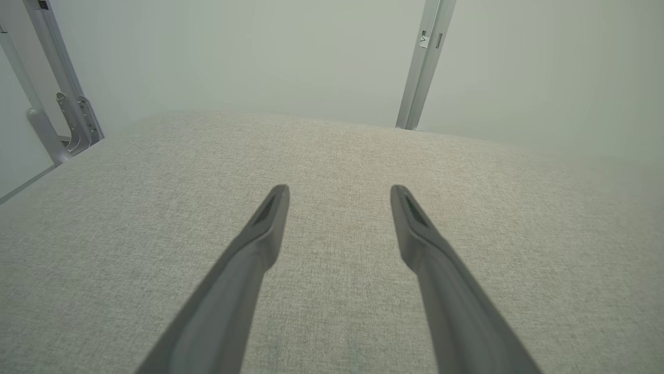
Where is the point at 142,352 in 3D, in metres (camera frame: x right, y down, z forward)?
(-0.115, 0.106, 0.143)

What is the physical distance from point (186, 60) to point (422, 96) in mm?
676

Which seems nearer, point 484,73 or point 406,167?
point 406,167

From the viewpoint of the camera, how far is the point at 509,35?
2.039 feet

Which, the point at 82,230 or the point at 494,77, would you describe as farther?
the point at 494,77

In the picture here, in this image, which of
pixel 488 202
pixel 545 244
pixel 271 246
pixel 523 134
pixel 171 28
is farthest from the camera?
pixel 523 134

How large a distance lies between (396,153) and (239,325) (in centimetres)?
32.1

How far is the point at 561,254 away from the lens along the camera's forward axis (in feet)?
0.742

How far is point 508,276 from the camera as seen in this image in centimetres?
20.4

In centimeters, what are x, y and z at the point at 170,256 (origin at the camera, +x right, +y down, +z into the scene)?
(-12.7, 6.3, 19.4)

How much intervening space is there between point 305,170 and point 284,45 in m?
0.506

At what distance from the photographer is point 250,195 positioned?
0.832ft

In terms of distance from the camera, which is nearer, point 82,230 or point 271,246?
point 271,246

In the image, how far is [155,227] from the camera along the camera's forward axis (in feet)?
0.704

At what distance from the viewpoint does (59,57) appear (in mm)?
674

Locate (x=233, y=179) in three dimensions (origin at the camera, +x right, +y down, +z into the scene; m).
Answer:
(-0.108, 0.003, 0.273)

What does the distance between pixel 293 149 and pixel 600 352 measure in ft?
1.103

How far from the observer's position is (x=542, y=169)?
0.362 meters

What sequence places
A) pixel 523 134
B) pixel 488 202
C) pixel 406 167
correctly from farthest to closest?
pixel 523 134 > pixel 406 167 > pixel 488 202

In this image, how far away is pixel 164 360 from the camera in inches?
1.89

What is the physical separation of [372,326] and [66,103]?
1055mm

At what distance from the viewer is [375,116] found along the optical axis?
0.756m

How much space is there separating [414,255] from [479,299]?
0.073 feet
